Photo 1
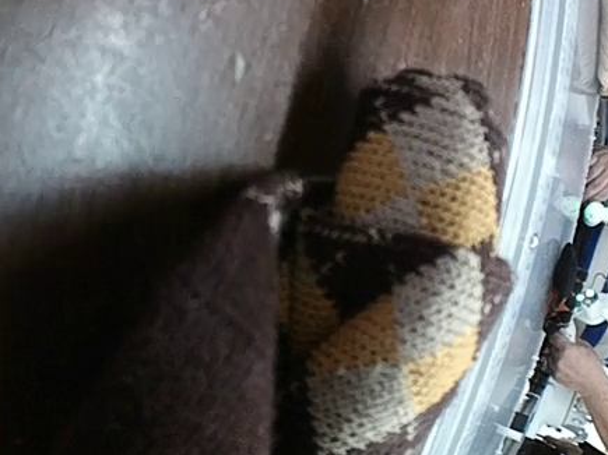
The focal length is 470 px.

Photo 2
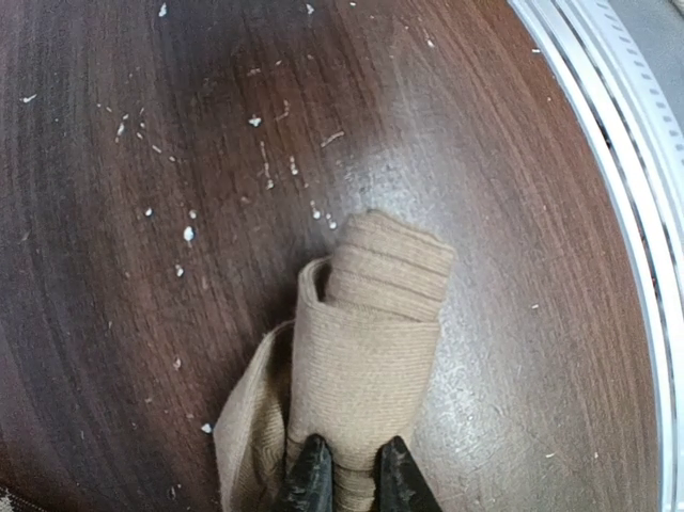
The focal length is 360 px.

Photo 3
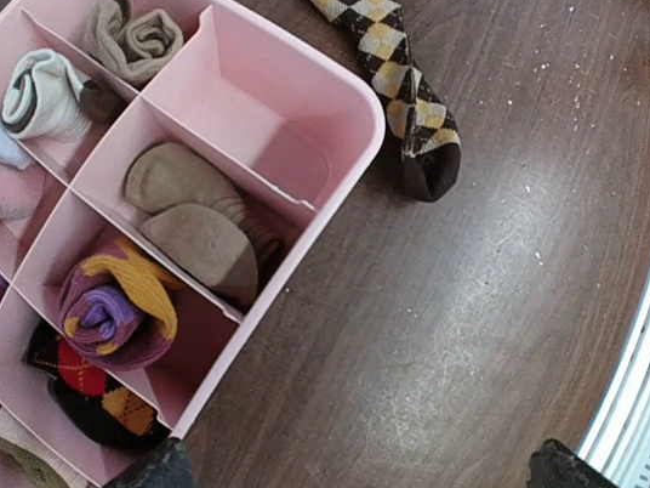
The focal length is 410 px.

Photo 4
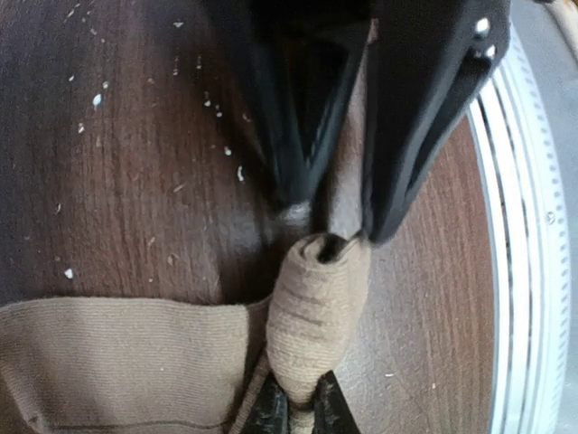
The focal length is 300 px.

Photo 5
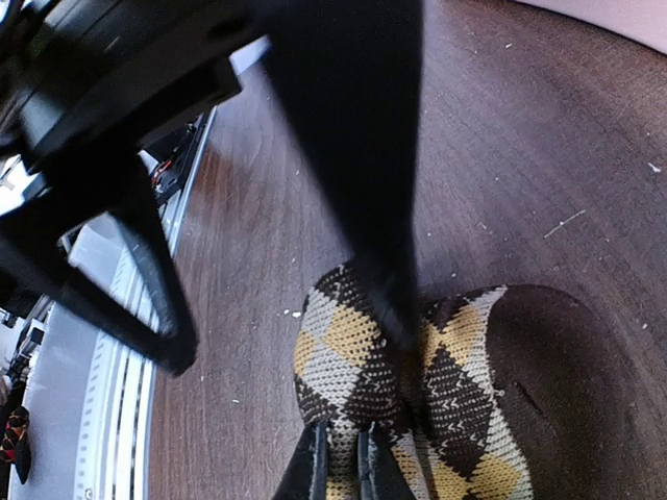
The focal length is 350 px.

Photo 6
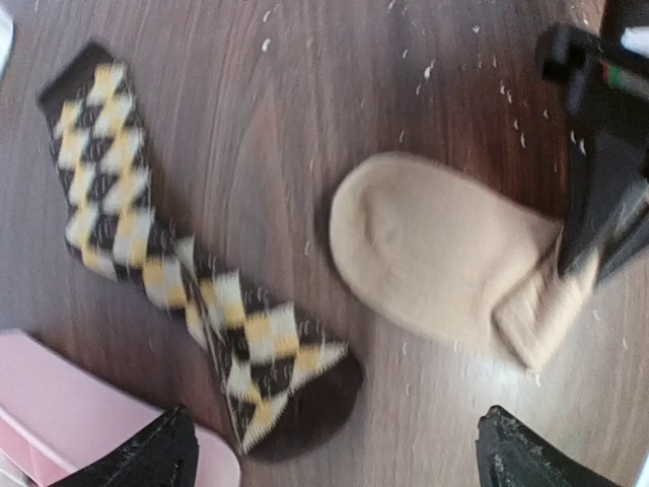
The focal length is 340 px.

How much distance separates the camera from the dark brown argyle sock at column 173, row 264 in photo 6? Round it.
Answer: 15 centimetres
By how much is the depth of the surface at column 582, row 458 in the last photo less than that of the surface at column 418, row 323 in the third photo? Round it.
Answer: 11 centimetres
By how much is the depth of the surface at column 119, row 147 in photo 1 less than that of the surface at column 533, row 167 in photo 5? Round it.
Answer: 7 centimetres
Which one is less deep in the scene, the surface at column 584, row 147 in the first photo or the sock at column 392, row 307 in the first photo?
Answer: the sock at column 392, row 307 in the first photo
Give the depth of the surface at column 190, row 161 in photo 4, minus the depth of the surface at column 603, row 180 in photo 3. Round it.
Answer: -20 centimetres
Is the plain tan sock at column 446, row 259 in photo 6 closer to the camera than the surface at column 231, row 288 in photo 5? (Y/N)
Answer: Y
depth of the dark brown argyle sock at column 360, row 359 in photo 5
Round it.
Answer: 8 centimetres
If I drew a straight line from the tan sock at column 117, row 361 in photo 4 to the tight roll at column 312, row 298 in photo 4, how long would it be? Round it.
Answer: 7 centimetres
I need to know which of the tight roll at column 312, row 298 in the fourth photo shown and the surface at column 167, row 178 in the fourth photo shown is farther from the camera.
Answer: the surface at column 167, row 178 in the fourth photo shown
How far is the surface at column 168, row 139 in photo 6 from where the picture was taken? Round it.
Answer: 17 centimetres
